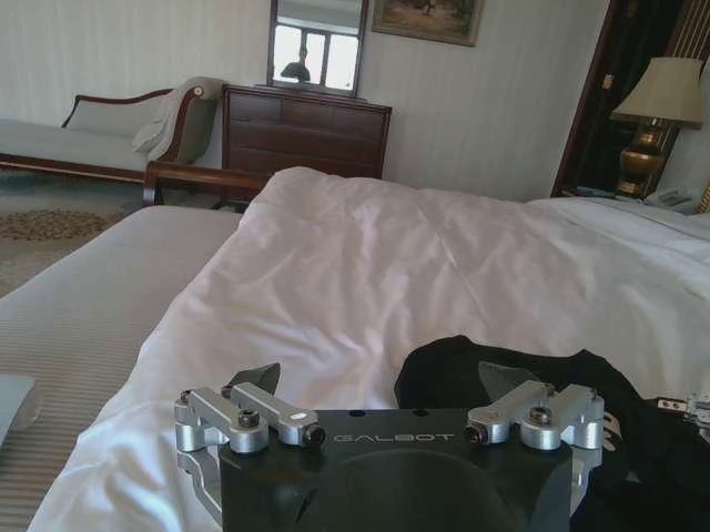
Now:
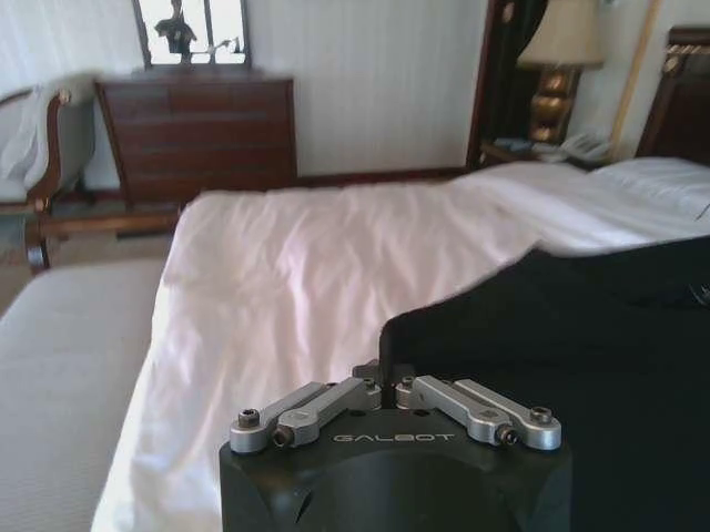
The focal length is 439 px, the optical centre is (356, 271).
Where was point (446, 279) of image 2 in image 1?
[508, 247]
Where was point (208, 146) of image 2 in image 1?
[304, 155]
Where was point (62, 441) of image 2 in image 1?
[145, 300]
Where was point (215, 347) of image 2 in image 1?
[290, 239]
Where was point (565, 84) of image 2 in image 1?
[659, 140]
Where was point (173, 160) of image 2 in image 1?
[272, 162]
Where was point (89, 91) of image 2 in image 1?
[217, 92]
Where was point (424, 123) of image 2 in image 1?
[508, 172]
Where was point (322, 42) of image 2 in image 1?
[424, 83]
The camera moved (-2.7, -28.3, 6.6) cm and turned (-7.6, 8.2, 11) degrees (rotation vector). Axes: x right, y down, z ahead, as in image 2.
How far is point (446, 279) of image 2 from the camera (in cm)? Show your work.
Same point in image 1: (508, 247)
Lens distortion: small
With the camera's turn undone = (508, 247) rotated by (7.6, -8.2, -11) degrees = (430, 168)
Disparity in y = 168 − 279 = -111 px
Pixels from centre = 168 − 271 = -103 px
Depth = (focal length × move down − pixels from centre × move ahead) ÷ disparity = (439 × (-28.3) − (-103) × 6.6) ÷ (-111) = (-12423.7 − (-679.8)) ÷ (-111) = -11743.9 ÷ (-111) = 105.8 cm
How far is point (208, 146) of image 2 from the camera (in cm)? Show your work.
Same point in image 1: (304, 155)
Lens distortion: small
With the camera's turn undone = (304, 155) rotated by (7.6, -8.2, -11) degrees = (206, 105)
Disparity in y = 105 − 146 = -41 px
Pixels from centre = 105 − 271 = -166 px
Depth = (focal length × move down − pixels from centre × move ahead) ÷ disparity = (439 × (-28.3) − (-166) × 6.6) ÷ (-41) = (-12423.7 − (-1095.6)) ÷ (-41) = -11328.1 ÷ (-41) = 276.3 cm
